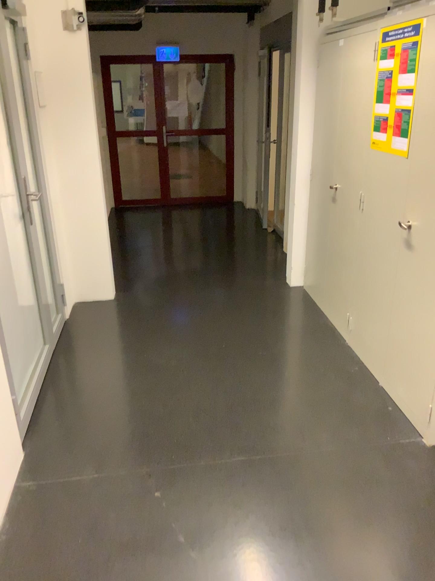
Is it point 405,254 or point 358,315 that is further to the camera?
point 358,315

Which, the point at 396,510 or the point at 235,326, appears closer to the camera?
the point at 396,510

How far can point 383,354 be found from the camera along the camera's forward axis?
8.79ft

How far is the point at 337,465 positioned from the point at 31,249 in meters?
2.09

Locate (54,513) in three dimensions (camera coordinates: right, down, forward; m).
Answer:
(-0.66, 0.93, 1.96)

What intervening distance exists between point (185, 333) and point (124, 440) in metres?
1.14

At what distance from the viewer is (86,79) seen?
3.37 meters

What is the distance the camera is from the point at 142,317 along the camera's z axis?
11.9 feet

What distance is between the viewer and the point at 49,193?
3.34 m

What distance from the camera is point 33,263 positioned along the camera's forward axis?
297cm

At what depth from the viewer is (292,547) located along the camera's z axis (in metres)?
1.80

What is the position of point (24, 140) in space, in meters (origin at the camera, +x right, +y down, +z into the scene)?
(-1.10, -0.82, 2.77)

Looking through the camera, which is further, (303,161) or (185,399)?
(303,161)

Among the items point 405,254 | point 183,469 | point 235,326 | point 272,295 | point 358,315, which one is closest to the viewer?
point 183,469

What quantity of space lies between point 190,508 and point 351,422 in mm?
956

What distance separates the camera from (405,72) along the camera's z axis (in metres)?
2.24

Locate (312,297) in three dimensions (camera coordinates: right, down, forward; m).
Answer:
(0.76, 0.10, 3.84)

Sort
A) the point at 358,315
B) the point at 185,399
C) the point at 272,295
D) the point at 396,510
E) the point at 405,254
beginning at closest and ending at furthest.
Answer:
the point at 396,510 → the point at 405,254 → the point at 185,399 → the point at 358,315 → the point at 272,295

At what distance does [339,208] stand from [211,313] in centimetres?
122

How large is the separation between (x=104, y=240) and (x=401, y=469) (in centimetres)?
273

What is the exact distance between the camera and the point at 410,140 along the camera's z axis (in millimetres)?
2223

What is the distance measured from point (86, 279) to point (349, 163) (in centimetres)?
219

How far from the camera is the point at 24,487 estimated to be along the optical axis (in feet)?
6.82
